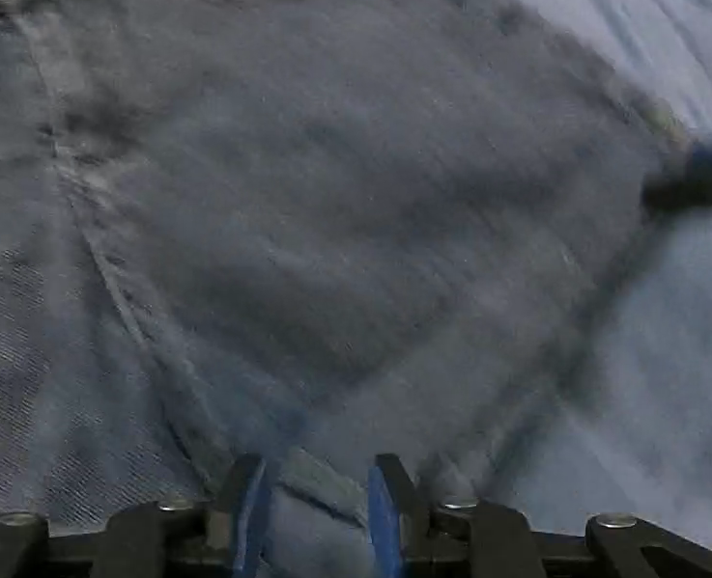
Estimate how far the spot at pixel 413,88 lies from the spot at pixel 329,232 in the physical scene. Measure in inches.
4
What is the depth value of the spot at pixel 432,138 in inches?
13
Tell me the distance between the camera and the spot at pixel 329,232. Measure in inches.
11
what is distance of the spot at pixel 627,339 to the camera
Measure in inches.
12
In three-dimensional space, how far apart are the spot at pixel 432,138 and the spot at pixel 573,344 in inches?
4
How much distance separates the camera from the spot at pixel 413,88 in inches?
14
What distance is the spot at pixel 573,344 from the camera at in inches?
12
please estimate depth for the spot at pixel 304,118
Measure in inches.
12
